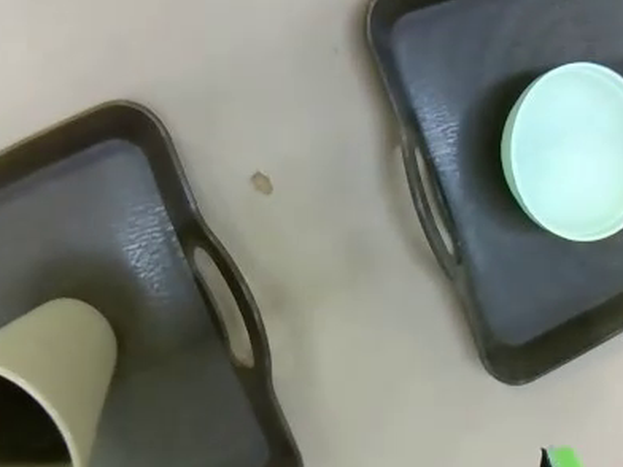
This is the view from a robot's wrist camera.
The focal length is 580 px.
Input: Estimate how far the point at x=445, y=89 lies from the point at x=194, y=359 in the physical scene.
[a] 9.8in
[b] 20.3in
[c] 41.9in
[d] 86.5in
Output: a
Input: Distance from camera: which is greater, the point at x=445, y=89 or the point at x=53, y=324?
[a] the point at x=53, y=324
[b] the point at x=445, y=89
Output: b
Input: How much distance lies between the point at x=480, y=337 and the point at x=53, y=324, point to point?
[a] 33.6in
[b] 19.5in
[c] 11.3in
[d] 57.7in
Output: c
Input: how far away is the point at x=224, y=409 from the camera in this shot
[a] 26.2in
[b] 14.7in
[c] 46.7in
[d] 83.3in
Output: b
Input: From the camera, how far is the point at x=386, y=196?
[a] 52.7in
[b] 15.4in
[c] 8.3in
[d] 28.5in
Output: b
Input: Not the pixel distance, the real one: how far is the point at x=312, y=96 from the point at x=224, y=409?
[a] 8.5in
[b] 4.3in
[c] 16.6in
Output: a
